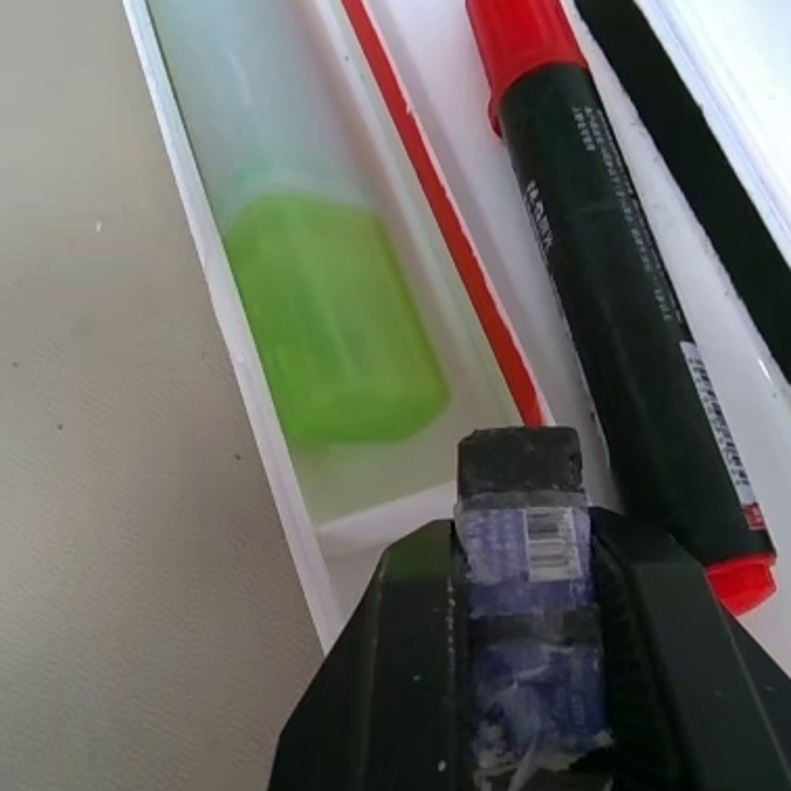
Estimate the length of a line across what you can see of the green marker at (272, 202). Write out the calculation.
Real size ≈ 2.3 cm
Opposite edges: (217, 222), (359, 172)
Apparent size = √((359 - 217)² + (222 - 172)²) = 151 px
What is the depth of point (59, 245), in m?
0.129
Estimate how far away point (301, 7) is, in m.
0.135
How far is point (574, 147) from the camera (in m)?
0.119
